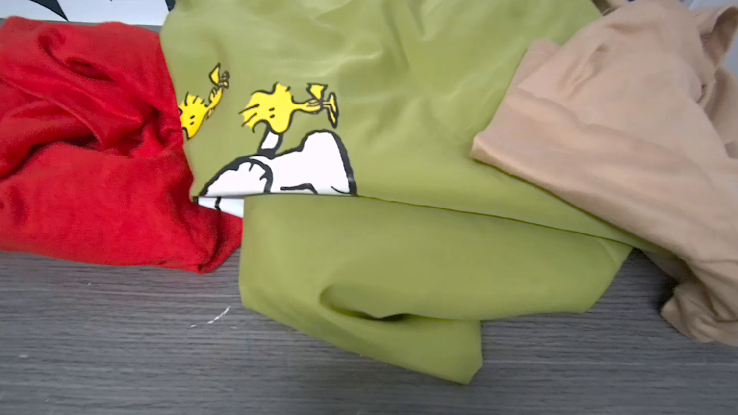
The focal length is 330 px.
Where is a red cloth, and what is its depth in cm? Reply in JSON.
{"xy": [51, 169], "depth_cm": 15.7}
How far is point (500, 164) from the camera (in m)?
0.142
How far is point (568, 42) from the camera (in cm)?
18.2
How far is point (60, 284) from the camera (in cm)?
17.7
